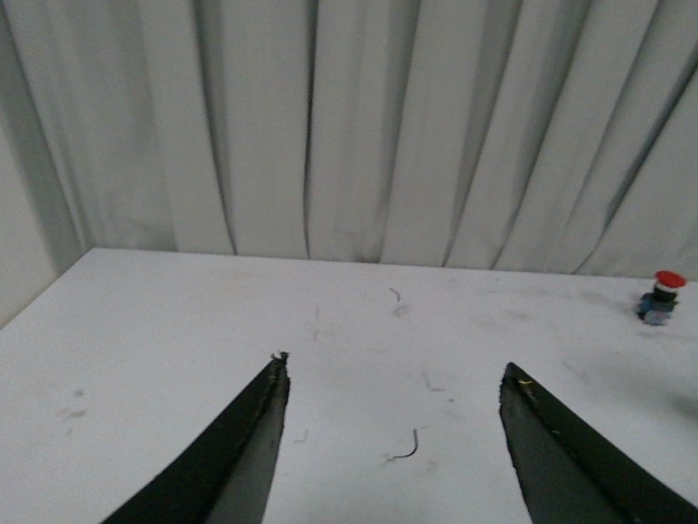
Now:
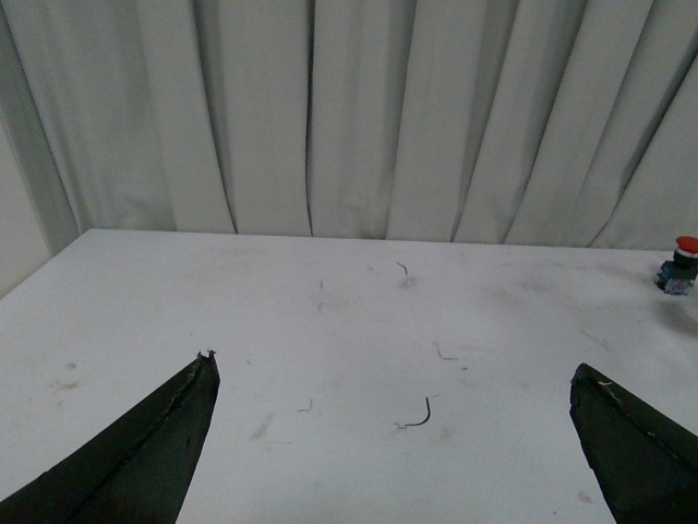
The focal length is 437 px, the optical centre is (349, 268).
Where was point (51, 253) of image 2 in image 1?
[57, 274]
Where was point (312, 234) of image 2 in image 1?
[309, 256]
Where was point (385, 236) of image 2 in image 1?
[379, 259]
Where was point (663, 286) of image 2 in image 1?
[643, 316]
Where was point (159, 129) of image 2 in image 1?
[163, 157]
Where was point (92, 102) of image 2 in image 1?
[98, 130]
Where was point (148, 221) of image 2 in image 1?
[150, 240]
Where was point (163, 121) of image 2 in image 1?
[167, 150]
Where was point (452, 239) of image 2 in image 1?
[444, 264]
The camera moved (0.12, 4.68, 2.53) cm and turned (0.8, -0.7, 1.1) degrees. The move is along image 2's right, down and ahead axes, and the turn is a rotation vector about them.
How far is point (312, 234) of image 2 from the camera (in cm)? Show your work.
Same point in image 1: (309, 256)
Lens distortion: small
Without the rotation = (309, 256) rotated by (-0.8, 0.7, -1.1) degrees = (314, 263)
Parallax in y = 263 - 234 = 29 px
Pixels from centre = 263 - 268 = -5 px
Depth = (focal length * move down - pixels from centre * move ahead) / parallax = (437 * 4.68 - (-5) * 2.53) / 29 = (2045.16 - (-12.65)) / 29 = 2057.81 / 29 = 71.0 cm
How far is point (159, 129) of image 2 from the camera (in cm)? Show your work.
Same point in image 1: (163, 157)
Lens distortion: small
Without the rotation = (163, 157) rotated by (-0.8, 0.7, -1.1) degrees = (168, 168)
Parallax in y = 168 - 129 = 39 px
Pixels from centre = 168 - 268 = -100 px
Depth = (focal length * move down - pixels from centre * move ahead) / parallax = (437 * 4.68 - (-100) * 2.53) / 39 = (2045.16 - (-253)) / 39 = 2298.16 / 39 = 58.9 cm
